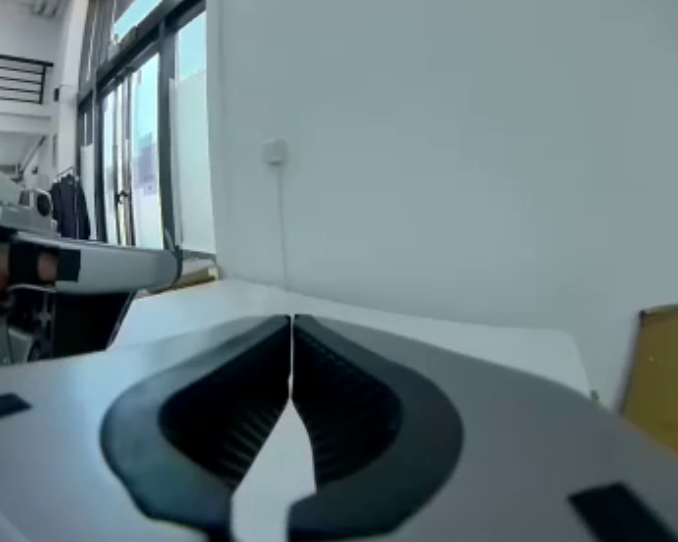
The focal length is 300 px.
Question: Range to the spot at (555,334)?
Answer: Roughly 22.5 in

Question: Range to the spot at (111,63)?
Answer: Roughly 75.0 in

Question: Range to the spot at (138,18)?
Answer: Roughly 67.7 in

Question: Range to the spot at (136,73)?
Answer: Roughly 72.9 in

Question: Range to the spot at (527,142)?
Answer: Roughly 23.9 in

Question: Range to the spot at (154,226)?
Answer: Roughly 80.7 in

